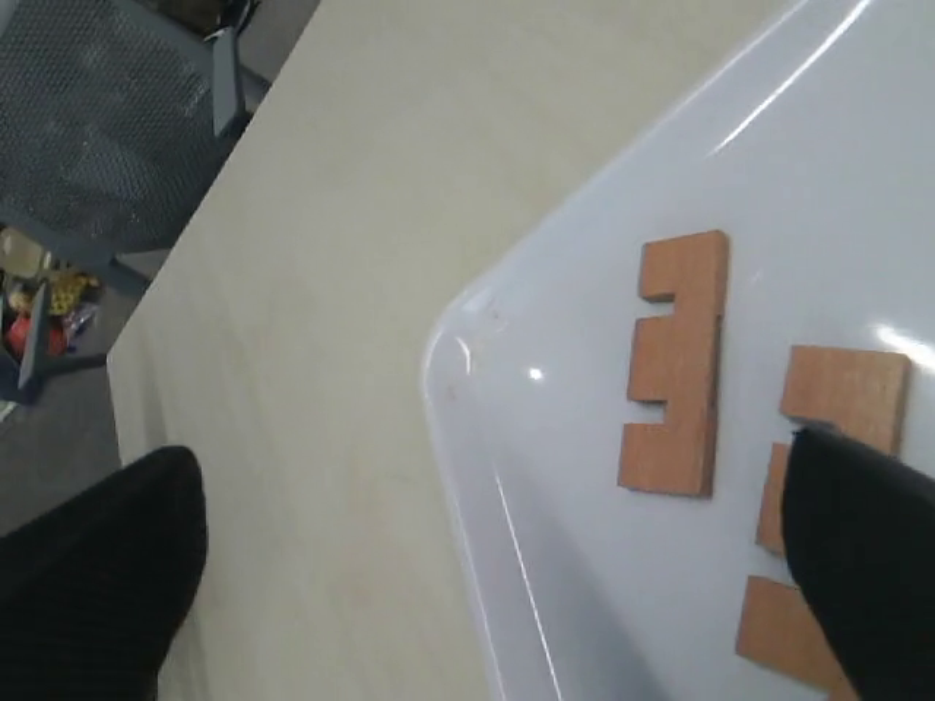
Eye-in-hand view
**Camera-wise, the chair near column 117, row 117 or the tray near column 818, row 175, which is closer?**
tray

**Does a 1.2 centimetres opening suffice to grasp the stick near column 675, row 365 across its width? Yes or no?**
No

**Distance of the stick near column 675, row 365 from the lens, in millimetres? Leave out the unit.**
203

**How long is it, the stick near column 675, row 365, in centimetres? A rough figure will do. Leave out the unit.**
8

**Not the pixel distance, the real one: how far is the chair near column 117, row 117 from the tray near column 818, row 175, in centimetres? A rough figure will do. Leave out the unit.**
90

